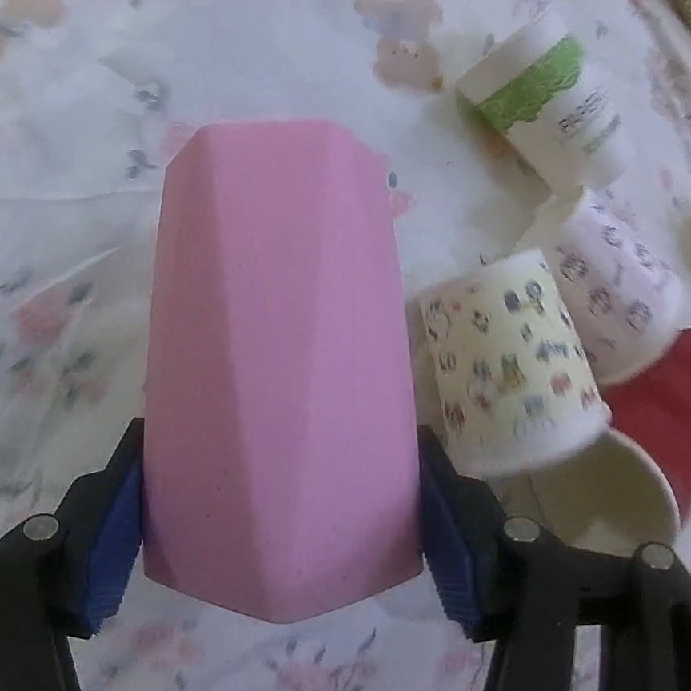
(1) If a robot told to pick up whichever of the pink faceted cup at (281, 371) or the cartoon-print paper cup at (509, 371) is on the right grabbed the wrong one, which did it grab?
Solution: the pink faceted cup
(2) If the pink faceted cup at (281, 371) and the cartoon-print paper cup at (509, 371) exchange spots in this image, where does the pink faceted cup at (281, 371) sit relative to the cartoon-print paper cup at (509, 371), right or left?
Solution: right
